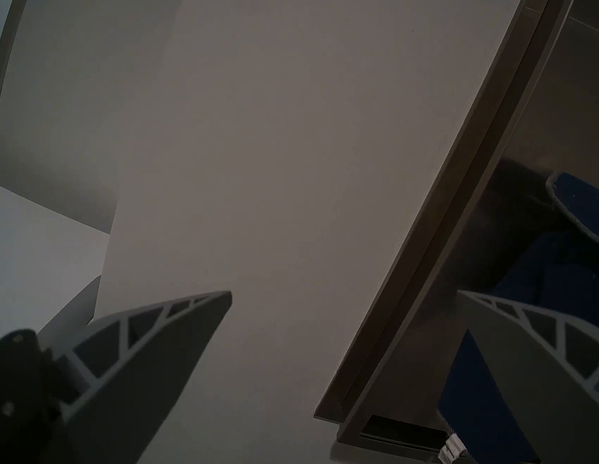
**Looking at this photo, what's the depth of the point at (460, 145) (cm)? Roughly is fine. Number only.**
30

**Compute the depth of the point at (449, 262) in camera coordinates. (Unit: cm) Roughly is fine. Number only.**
29

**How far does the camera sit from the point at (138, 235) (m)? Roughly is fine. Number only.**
0.35

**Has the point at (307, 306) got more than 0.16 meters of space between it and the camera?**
yep

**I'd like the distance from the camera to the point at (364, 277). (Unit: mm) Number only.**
355

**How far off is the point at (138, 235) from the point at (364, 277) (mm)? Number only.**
235

